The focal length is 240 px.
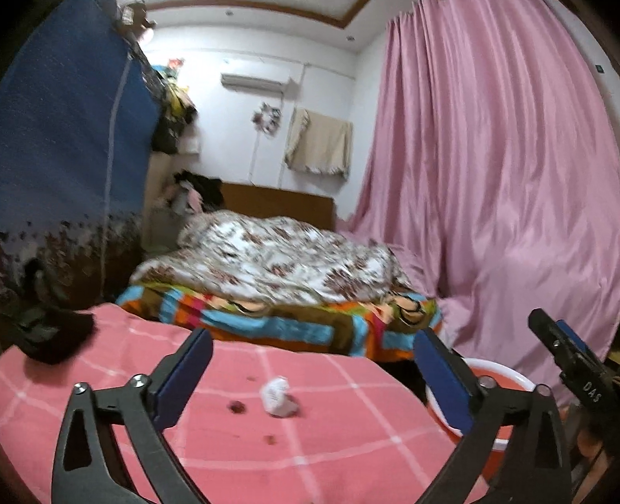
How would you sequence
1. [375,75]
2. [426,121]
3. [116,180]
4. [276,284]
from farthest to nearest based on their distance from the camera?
[375,75], [426,121], [116,180], [276,284]

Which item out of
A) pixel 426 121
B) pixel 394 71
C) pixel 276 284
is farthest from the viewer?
pixel 394 71

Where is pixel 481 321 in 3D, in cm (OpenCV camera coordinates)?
(55.3, 21.6, 60.7)

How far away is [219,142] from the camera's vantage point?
229.7cm

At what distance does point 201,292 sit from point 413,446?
0.710 metres

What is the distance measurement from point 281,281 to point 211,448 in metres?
0.741

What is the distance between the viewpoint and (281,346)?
643 millimetres

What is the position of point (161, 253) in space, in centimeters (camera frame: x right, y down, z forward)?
(-115.2, 0.0, 162.8)

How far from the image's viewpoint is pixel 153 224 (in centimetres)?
182.2

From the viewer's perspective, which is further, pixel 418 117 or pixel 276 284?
pixel 418 117

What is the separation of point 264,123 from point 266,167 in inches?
20.69

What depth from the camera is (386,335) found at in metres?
0.712

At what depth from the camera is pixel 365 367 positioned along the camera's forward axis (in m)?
0.345

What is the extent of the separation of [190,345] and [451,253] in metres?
1.274

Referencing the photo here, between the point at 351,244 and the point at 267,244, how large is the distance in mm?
687

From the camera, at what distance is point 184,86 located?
2010 millimetres

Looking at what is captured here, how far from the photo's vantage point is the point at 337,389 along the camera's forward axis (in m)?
0.266

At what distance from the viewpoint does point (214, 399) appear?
211 mm

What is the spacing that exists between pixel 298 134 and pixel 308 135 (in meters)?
0.116

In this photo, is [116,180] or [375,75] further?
[375,75]

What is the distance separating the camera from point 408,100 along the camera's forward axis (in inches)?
52.36

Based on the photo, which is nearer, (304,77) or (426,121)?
(426,121)

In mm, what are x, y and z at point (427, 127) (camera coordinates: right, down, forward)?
(710, -768, 1204)
